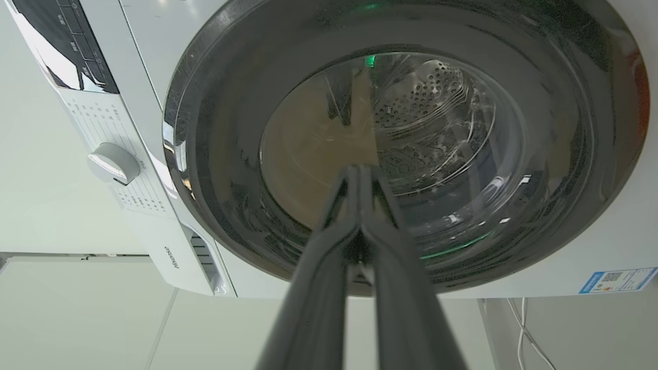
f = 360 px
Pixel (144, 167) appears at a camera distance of 49.3 cm.
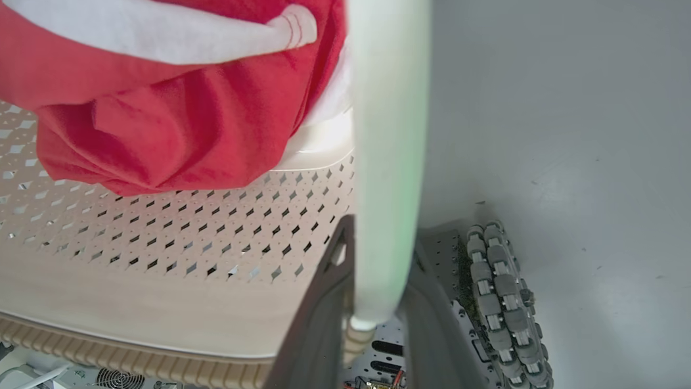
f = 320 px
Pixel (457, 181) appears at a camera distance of 43.1 cm.
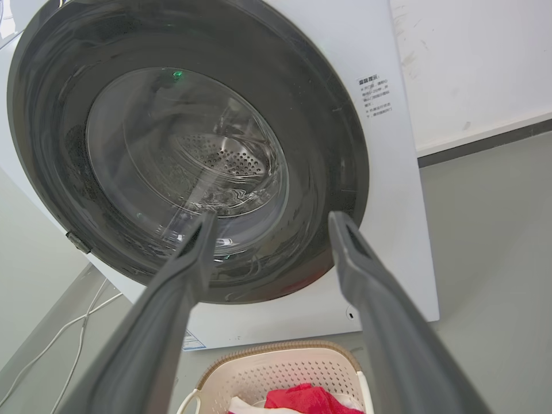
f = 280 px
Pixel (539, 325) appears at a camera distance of 50.8 cm.
